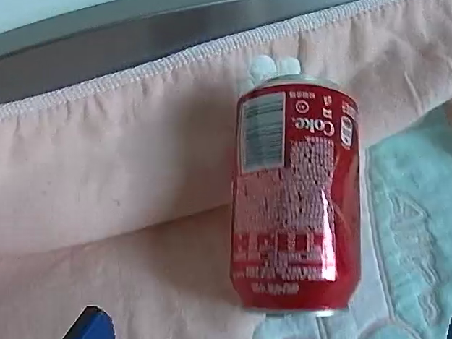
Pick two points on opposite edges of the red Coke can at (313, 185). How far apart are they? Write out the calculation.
Physical span ≈ 6.3 cm
Endpoints: (231, 184), (360, 187)
Span in pixels = sqrt((360 - 231)^2 + (187 - 184)^2) = 129 px
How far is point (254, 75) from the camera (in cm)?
24.8
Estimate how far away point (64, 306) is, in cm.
22.5
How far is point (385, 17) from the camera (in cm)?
25.4
